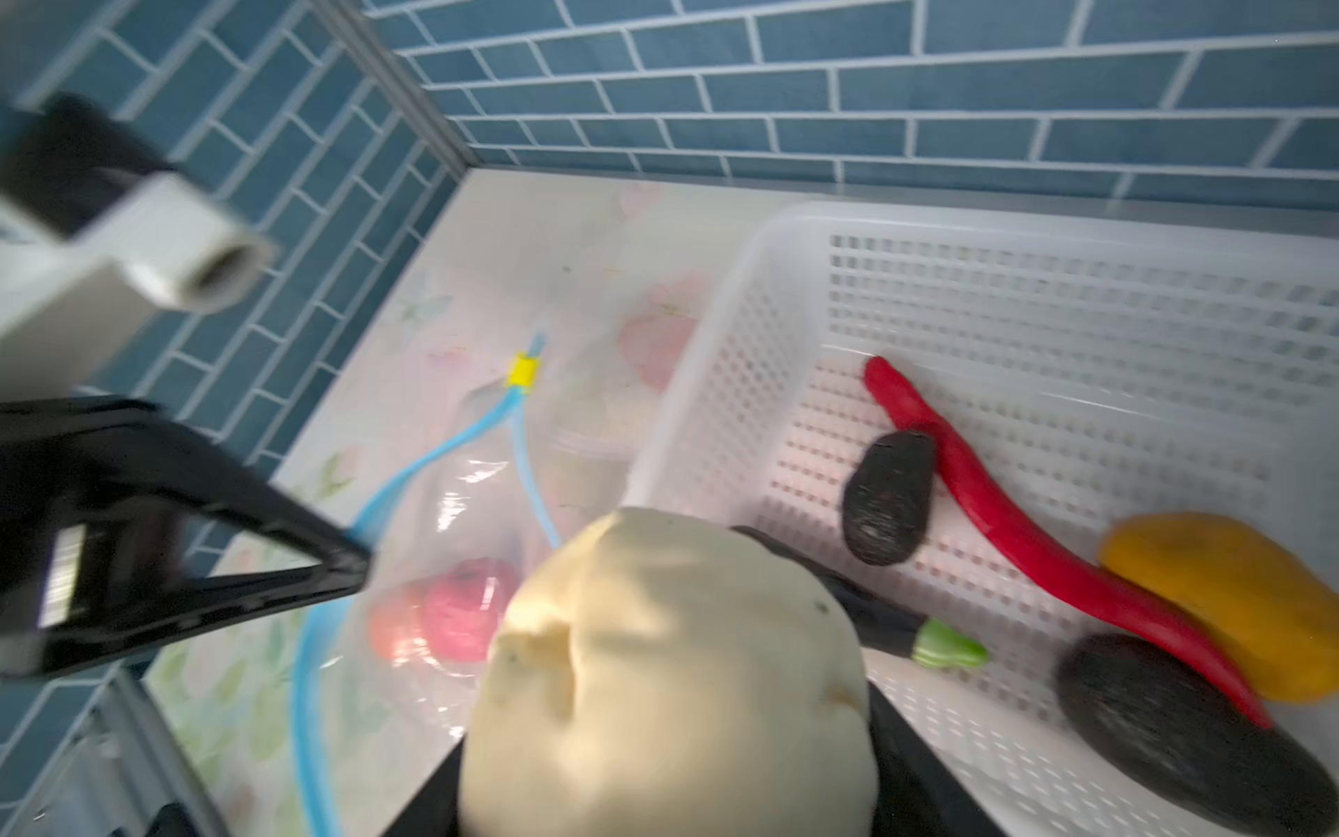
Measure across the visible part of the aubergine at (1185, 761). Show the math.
Actual span ≈ 4.5 cm
Opposite edges: (1162, 796), (1228, 700)
Span in pixels = √((1228 - 1162)² + (796 - 700)²) = 116 px
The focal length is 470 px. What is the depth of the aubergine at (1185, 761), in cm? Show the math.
Depth = focal length × actual span / span in pixels = 470 × 4.5 / 116 = 18.2 cm
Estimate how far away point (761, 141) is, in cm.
47.3
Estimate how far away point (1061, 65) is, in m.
0.312
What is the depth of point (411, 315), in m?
0.602
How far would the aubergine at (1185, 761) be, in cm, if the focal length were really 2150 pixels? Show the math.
Depth = focal length × actual span / span in pixels = 2150 × 4.5 / 116 = 83.4 cm
